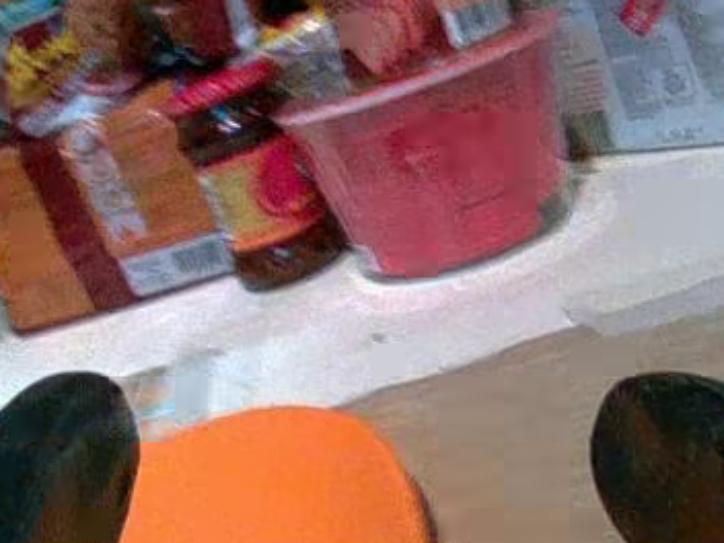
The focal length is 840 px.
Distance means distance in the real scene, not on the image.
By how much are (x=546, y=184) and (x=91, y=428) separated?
1.001ft

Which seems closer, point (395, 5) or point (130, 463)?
point (130, 463)

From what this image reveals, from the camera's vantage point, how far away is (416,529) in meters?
0.18

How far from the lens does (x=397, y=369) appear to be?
296 mm

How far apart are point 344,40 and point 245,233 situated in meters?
0.11

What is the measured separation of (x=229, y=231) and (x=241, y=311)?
43 millimetres

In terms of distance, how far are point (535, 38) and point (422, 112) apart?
0.181 ft

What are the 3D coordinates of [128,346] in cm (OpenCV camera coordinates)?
(-12.7, 4.1, 43.3)

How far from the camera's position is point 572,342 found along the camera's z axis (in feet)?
0.88

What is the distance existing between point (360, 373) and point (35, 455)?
0.23m

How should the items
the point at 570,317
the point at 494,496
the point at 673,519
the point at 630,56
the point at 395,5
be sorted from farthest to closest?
the point at 630,56
the point at 395,5
the point at 570,317
the point at 494,496
the point at 673,519

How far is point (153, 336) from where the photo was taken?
17.05 inches

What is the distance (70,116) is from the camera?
1.524ft

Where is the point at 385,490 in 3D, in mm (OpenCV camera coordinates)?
(5, 52, 192)

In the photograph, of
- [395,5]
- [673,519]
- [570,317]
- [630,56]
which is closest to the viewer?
[673,519]

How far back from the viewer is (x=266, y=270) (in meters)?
0.43

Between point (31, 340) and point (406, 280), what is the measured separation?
0.27 meters

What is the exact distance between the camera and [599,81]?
42.7 centimetres

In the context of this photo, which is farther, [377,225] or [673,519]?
[377,225]

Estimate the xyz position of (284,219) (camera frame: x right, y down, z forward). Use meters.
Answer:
(-0.040, -0.027, 0.422)

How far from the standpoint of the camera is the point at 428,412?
0.26 metres

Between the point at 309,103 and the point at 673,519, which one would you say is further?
the point at 309,103

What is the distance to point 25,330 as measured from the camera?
51.5cm
